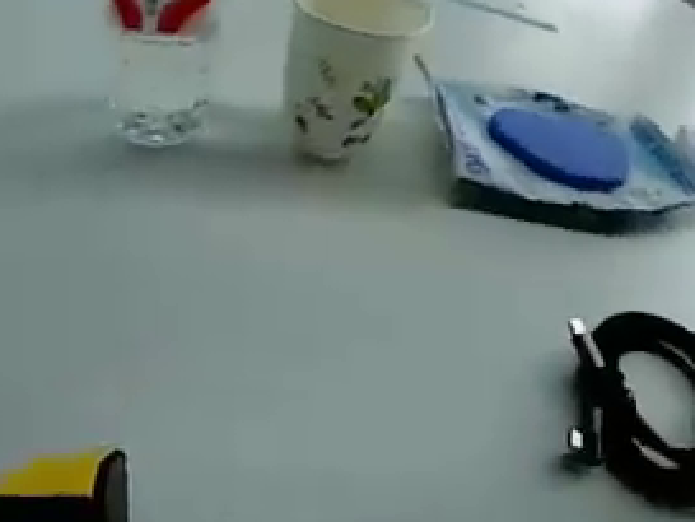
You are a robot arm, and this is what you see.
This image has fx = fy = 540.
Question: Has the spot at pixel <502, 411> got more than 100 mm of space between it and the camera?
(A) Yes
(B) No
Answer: (A)

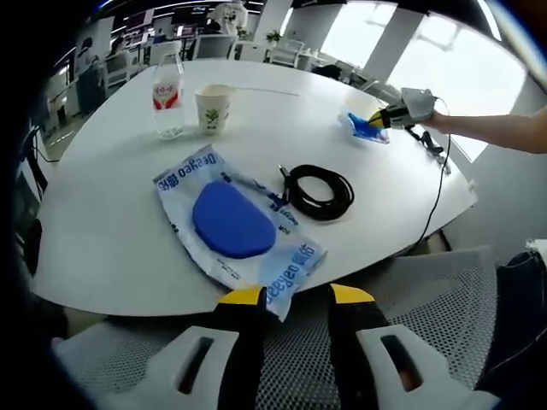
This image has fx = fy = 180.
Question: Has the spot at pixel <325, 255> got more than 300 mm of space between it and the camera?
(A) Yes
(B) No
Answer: (B)

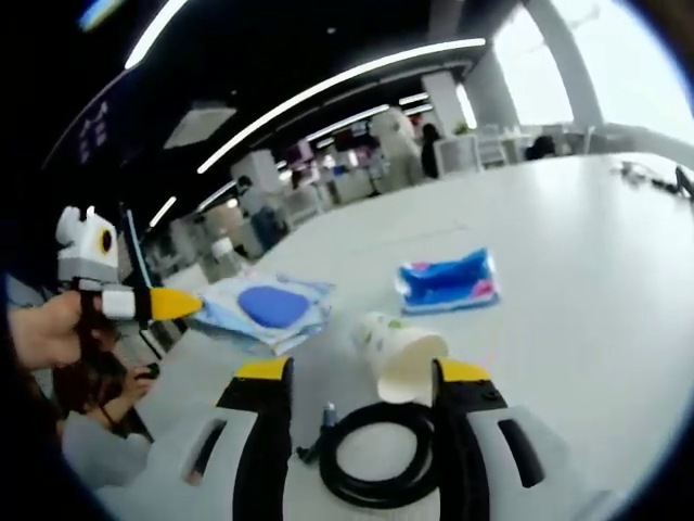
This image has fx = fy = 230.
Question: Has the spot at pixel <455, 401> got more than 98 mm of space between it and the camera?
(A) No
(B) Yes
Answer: (A)

